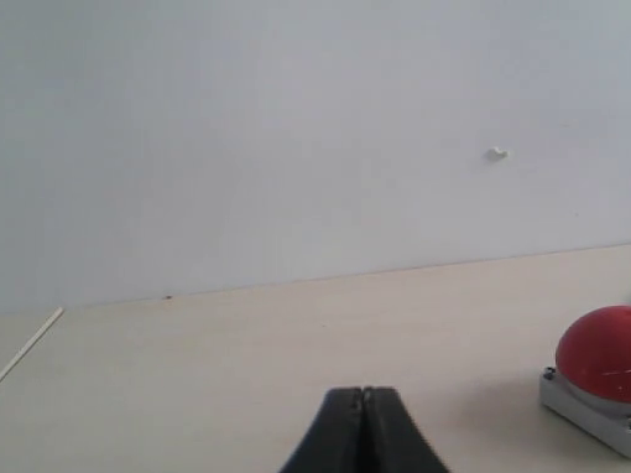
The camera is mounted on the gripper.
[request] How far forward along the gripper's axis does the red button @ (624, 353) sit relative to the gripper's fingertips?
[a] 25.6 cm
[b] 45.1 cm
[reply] [a]
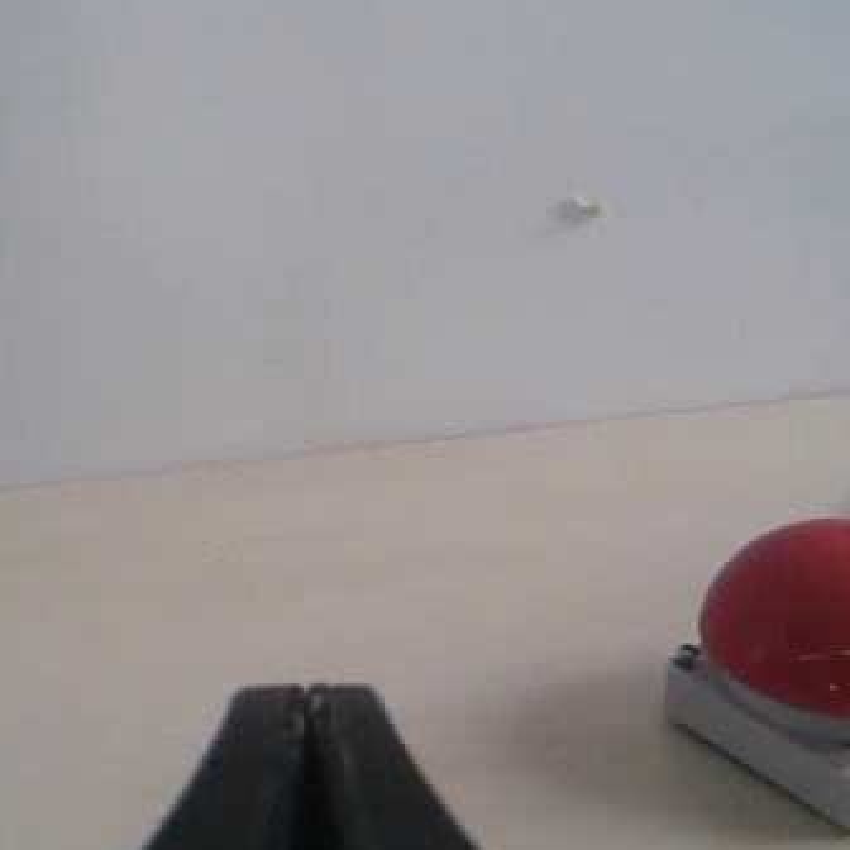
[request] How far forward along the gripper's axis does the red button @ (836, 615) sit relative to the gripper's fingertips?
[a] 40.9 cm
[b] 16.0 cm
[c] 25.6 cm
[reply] [c]
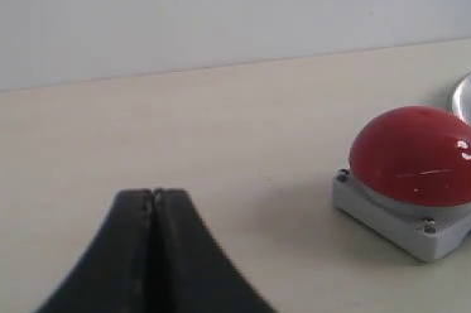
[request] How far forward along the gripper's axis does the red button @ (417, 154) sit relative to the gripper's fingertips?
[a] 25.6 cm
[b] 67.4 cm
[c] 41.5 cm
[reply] [a]
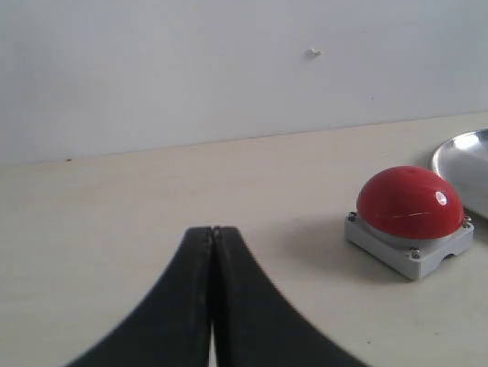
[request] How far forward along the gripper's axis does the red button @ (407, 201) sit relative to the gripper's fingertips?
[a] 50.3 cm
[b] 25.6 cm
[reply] [b]
